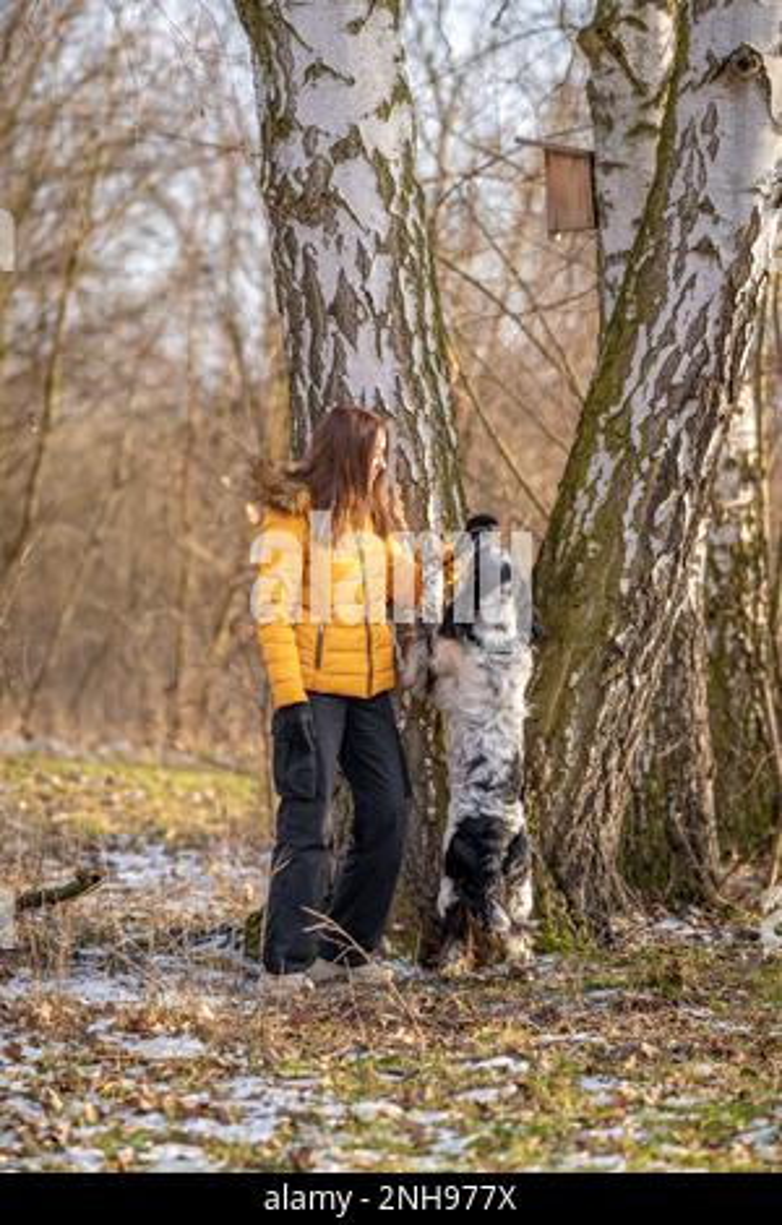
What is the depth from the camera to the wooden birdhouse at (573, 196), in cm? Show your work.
Opposite edges: (568, 146), (572, 233)
Real size across the line of sight ≈ 34.6 cm
Size in the image = √((572 - 568)² + (233 - 146)²) = 87 px
Focal length ≈ 3720 px
Depth = focal length · real size / size in the image = 3720 · 34.6 / 87 = 1479.4 cm
